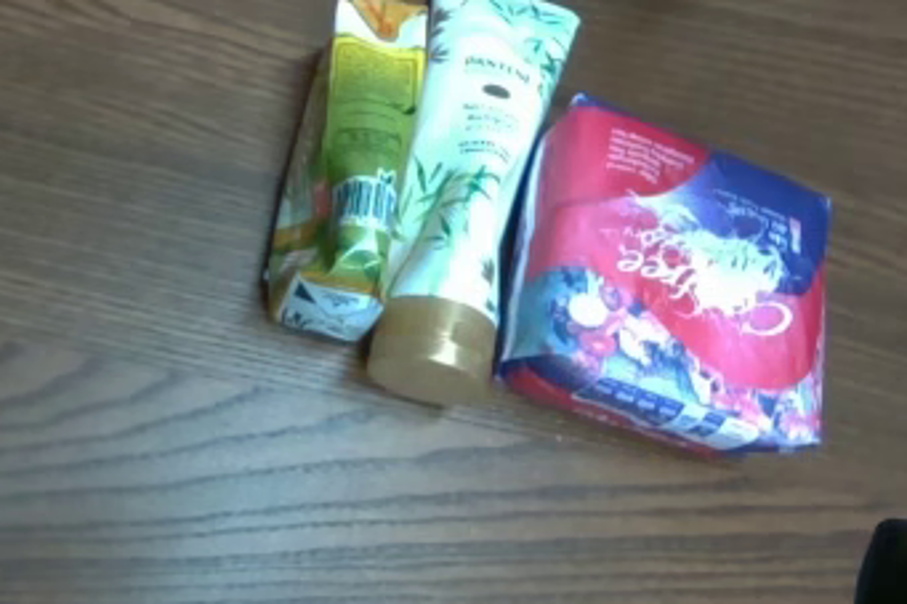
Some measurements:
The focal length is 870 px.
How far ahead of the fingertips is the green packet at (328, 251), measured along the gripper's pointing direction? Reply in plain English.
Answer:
The gripper's remaining advance to be level with the green packet at (328, 251) is 8.2 in.
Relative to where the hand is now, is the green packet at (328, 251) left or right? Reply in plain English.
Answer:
Compared with the jaws, the green packet at (328, 251) is off to the left.
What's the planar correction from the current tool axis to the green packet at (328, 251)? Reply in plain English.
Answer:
To line the gripper up with the green packet at (328, 251) in its own frame, it should move 0.8 in left and 2.4 in down.
